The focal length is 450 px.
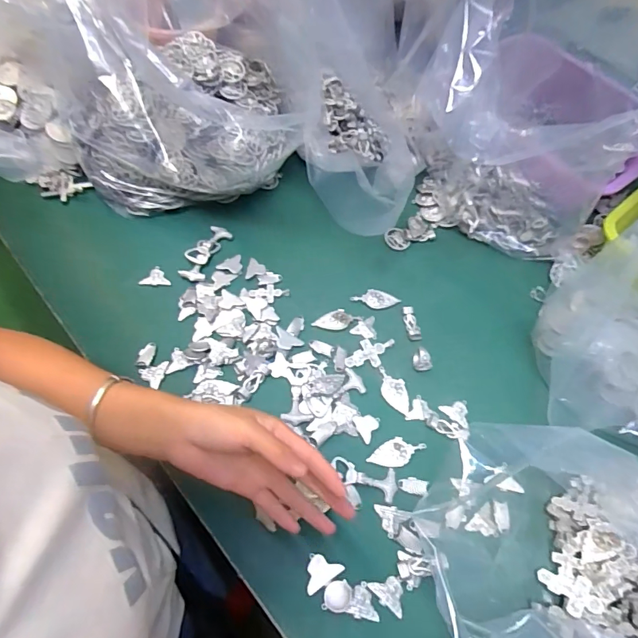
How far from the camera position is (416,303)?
1.794 ft

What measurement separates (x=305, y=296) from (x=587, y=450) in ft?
1.118

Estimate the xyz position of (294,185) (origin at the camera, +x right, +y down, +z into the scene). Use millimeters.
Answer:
(-35, -190, 635)

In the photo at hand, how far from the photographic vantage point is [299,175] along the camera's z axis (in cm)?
63.8

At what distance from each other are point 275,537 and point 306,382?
0.153 metres

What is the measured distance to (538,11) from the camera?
911 millimetres

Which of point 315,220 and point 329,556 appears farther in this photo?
point 315,220

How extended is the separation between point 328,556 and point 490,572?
14.8 centimetres

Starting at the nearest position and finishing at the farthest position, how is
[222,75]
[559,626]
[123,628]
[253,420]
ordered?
[123,628], [253,420], [559,626], [222,75]

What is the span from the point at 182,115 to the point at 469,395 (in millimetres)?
460

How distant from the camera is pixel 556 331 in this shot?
516 mm

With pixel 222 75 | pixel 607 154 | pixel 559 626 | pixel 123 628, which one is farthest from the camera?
pixel 222 75

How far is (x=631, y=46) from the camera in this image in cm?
81.6

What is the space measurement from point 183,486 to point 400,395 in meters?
0.239

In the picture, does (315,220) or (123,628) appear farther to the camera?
(315,220)

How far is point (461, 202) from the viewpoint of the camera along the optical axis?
591 millimetres

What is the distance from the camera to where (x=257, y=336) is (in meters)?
0.508

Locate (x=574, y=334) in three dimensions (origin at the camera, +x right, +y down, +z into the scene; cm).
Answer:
(28.9, 1.8, 50.8)

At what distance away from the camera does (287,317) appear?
528 mm

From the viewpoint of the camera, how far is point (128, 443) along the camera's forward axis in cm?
35.1

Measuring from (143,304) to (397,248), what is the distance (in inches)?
12.79

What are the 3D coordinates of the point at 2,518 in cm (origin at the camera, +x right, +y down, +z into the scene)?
(-15.8, 10.0, 22.3)

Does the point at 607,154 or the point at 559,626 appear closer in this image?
the point at 559,626
